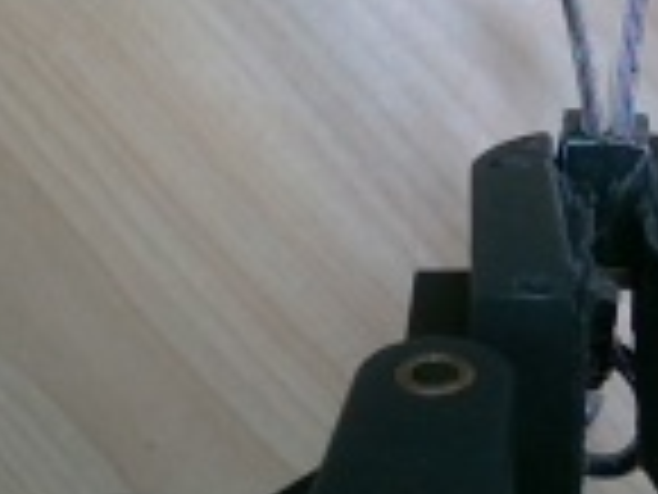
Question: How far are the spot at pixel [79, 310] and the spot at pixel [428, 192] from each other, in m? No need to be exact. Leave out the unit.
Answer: 0.06

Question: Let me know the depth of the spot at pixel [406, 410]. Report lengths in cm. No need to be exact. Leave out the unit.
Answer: 7

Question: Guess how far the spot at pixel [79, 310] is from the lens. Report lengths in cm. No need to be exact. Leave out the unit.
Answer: 18

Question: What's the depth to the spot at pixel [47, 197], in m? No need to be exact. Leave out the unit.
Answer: 0.18

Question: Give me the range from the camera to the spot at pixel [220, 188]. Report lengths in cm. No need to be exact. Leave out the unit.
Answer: 18

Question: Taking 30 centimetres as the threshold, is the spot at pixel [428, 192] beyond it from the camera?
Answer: No

